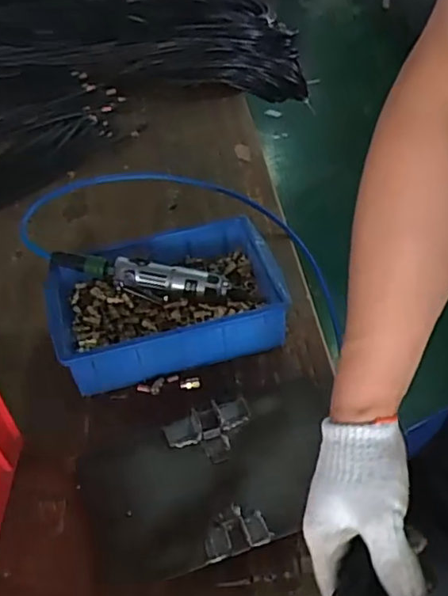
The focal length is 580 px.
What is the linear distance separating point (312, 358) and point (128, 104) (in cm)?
76.8

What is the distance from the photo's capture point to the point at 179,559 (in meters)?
0.561

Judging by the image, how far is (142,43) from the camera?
1.359 metres

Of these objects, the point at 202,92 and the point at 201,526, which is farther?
the point at 202,92

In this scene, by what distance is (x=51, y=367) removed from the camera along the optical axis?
775 millimetres

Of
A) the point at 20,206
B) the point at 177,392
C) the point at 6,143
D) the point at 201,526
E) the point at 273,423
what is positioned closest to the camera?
the point at 201,526

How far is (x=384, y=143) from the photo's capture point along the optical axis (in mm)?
403

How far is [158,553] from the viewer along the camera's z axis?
57.0 cm

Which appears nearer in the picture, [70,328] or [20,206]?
[70,328]

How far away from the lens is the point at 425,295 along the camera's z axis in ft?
1.381

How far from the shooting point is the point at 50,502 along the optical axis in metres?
0.630

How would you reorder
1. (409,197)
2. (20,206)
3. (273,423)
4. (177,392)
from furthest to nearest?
(20,206) → (177,392) → (273,423) → (409,197)

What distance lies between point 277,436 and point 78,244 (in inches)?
22.51

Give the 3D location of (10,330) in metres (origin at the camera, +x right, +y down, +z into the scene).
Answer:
(-0.301, 0.046, 0.822)

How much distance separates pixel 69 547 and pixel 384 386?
0.380 metres

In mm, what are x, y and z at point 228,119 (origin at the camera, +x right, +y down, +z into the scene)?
(10, -363, 1219)

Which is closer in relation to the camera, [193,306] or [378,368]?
[378,368]

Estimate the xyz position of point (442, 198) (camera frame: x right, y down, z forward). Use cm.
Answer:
(14.9, -6.8, 40.3)

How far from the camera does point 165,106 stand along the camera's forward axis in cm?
126.1

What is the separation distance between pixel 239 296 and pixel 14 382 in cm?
31.6

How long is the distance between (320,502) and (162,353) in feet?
1.125

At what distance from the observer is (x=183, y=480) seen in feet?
2.061

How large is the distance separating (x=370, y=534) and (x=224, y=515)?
223mm
